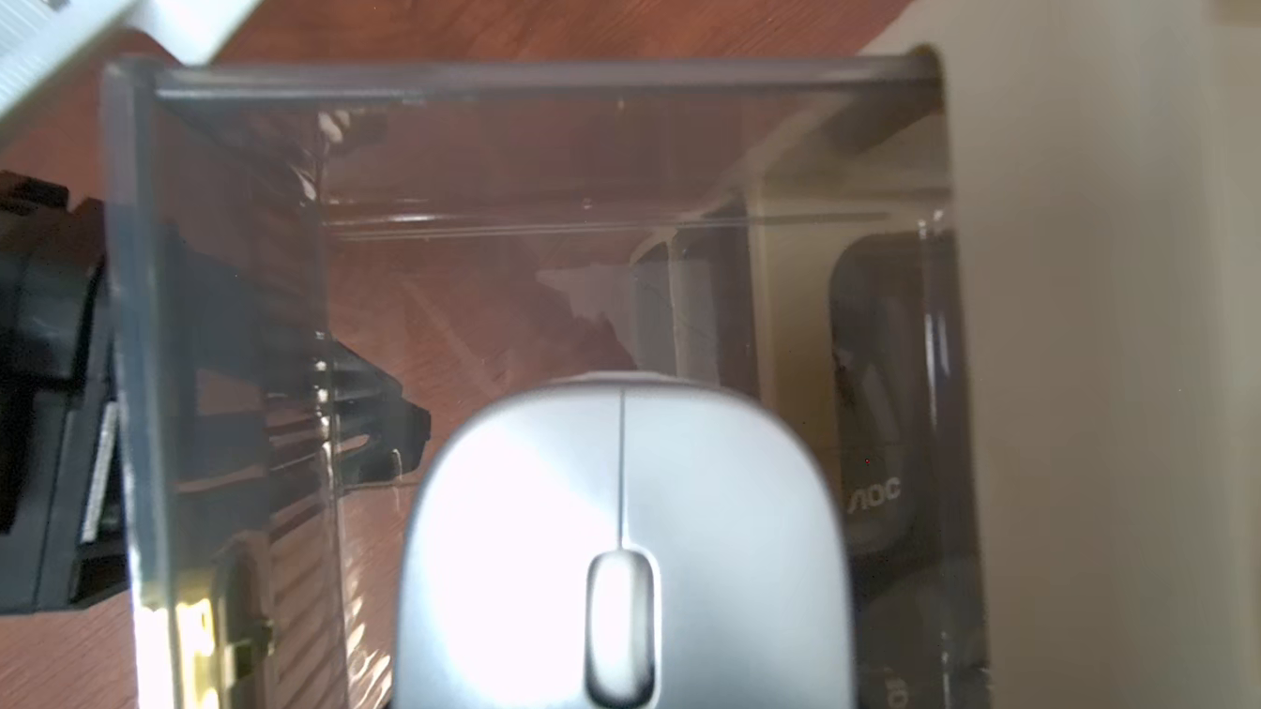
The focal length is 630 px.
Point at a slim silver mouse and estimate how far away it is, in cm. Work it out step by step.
Location: (625, 689)
Opposite edges: (396, 658), (852, 658)
Size in the image = 852 - 396 = 456 px
True size ≈ 5.4 cm
Distance from the camera = focal length × true size / size in the image = 630 × 5.4 / 456 = 7.5 cm
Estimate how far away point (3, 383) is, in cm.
11.7
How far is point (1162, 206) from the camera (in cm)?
6.6
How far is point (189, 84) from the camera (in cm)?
8.3
